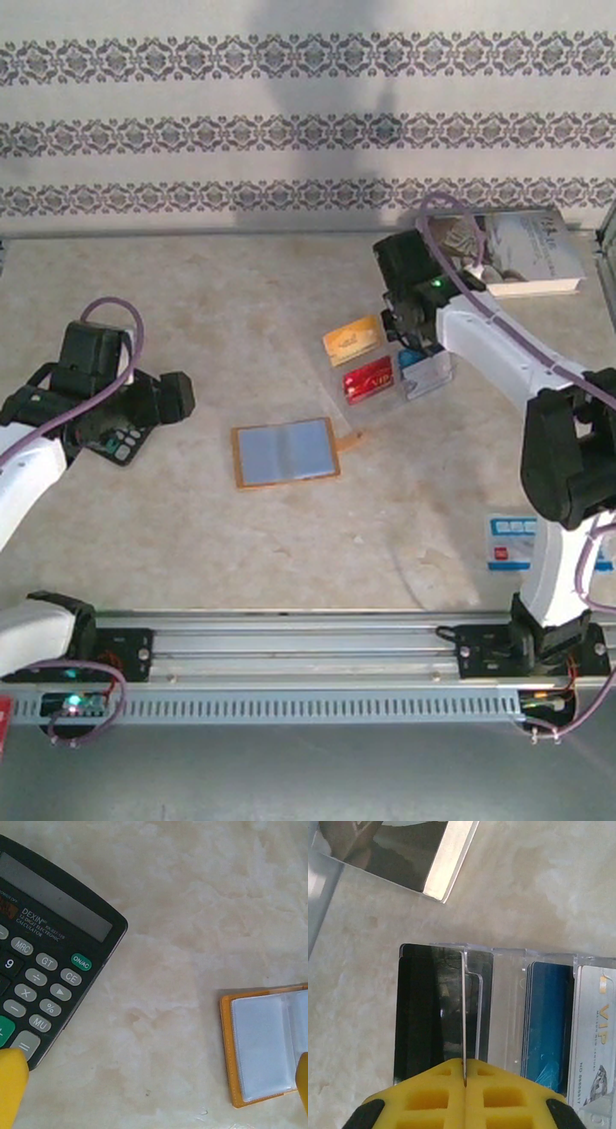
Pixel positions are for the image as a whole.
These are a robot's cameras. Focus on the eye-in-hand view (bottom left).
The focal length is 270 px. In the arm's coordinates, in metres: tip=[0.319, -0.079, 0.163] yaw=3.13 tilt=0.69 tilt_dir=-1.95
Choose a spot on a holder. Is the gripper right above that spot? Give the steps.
Holder: at (288, 1039)
Where the gripper would land: (112, 1034)
Error right in the image ≈ 0.174 m
Error up in the image ≈ -0.006 m
Image right, in the arm's axes = (cos(yaw), sin(yaw)) = (cos(3.13), sin(3.13)) = (-1.000, 0.012)
Image up, in the arm's axes = (-sin(yaw), cos(yaw)) = (-0.012, -1.000)
Move = error right * image right + error up * image up = 0.174 * (-1.000, 0.012) + (-0.006) * (-0.012, -1.000) = (-0.174, 0.008) m
Target = tip + move = (0.319, -0.079) + (-0.174, 0.008) = (0.145, -0.071) m
Distance to move = sqrt((-0.174)^2 + 0.008^2) = 0.174 m
Lined up (within 0.02 m)? 0.174 >= 0.02, so no
